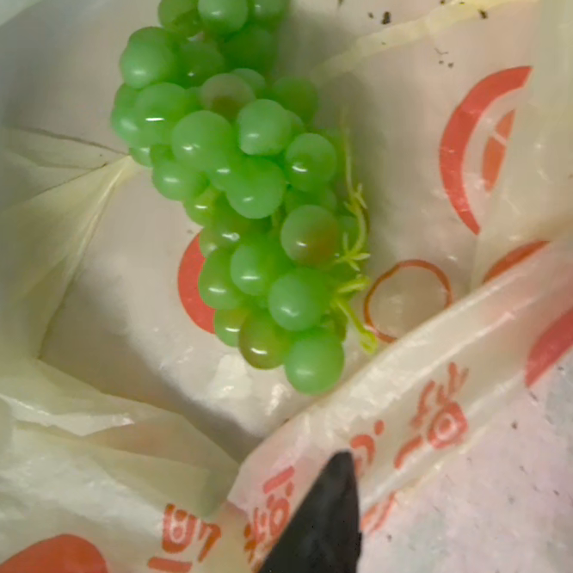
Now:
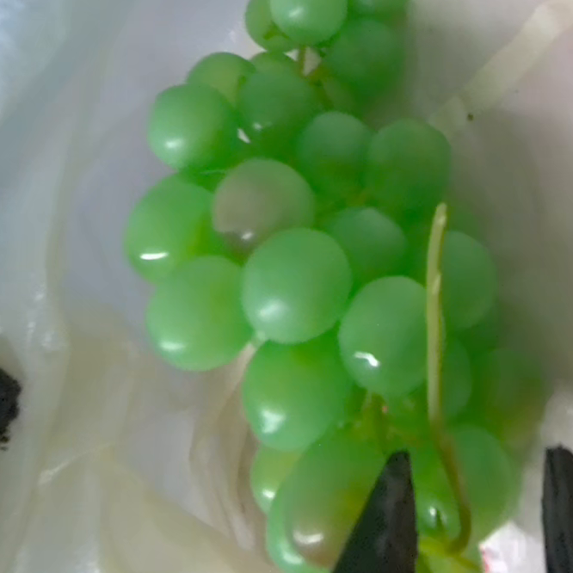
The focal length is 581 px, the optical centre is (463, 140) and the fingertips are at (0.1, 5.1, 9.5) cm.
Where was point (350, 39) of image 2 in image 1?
[246, 34]
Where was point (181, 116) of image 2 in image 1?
[145, 56]
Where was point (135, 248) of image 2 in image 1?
[116, 119]
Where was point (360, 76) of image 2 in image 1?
[243, 48]
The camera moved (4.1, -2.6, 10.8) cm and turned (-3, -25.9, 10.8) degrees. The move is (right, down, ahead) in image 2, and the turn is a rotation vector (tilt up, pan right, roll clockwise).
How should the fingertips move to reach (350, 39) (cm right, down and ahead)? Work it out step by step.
In image 1: (246, 34)
Lens distortion: small
With the camera's turn undone = (246, 34) rotated by (3, 25.9, -10.8) degrees = (498, 26)
Parallax in x = 498 - 350 = 148 px
Pixels from centre = 498 - 463 = 35 px
Depth = (focal length * move right - pixels from centre * move ahead) / parallax = (581 * 4.1 - 35 * 10.8) / 148 = (2382.1 - 378) / 148 = 2004.1 / 148 = 13.5 cm
Right of the camera = (x - centre x) * depth / focal length = (350 - 463) * 13.5 / 581 = -2.6 cm
Down from the camera = (y - centre y) * depth / focal length = (39 - 140) * 13.5 / 581 = -2.3 cm
From the fingertips = (right, down, depth) - fingertips = (-2.6, -2.3, 13.5) - (0.1, 5.1, 9.5) = (-2.7, -7.4, 4.0) cm
If I closed now, would that point be between the fingertips? no
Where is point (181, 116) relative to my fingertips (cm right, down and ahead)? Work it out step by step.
In image 1: (145, 56)
Lens distortion: small
With the camera's turn undone = (145, 56) rotated by (3, 25.9, -10.8) degrees = (421, 68)
Parallax in x = 421 - 181 = 240 px
Pixels from centre = 421 - 463 = -42 px
Depth = (focal length * move right - pixels from centre * move ahead) / parallax = (581 * 4.1 - (-42) * 10.8) / 240 = (2382.1 - (-453.6)) / 240 = 2835.7 / 240 = 11.8 cm
Right of the camera = (x - centre x) * depth / focal length = (181 - 463) * 11.8 / 581 = -5.7 cm
Down from the camera = (y - centre y) * depth / focal length = (116 - 140) * 11.8 / 581 = -0.5 cm
From the fingertips = (right, down, depth) - fingertips = (-5.7, -0.5, 11.8) - (0.1, 5.1, 9.5) = (-5.8, -5.6, 2.3) cm
If I closed now, would that point be between the fingertips? no
